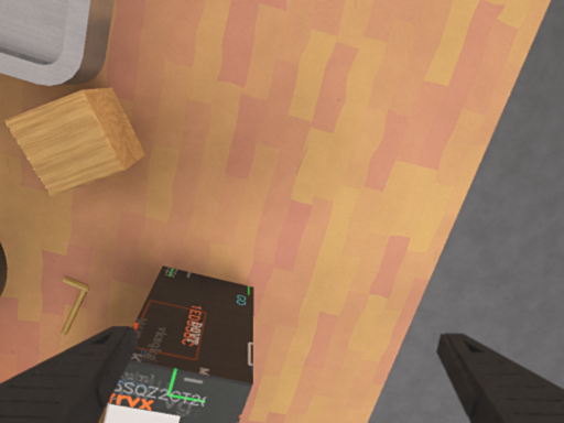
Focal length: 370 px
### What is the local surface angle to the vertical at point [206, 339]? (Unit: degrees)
0°

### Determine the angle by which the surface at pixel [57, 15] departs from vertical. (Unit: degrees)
90°

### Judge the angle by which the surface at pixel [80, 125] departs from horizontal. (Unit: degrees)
0°

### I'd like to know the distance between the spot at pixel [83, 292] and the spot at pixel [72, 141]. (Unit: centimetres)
9 cm

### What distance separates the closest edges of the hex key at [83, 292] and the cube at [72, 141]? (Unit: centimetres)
6 cm

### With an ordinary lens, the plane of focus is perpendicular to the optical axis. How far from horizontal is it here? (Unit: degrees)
20°

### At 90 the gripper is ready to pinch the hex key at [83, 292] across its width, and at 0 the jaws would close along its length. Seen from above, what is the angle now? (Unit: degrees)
60°

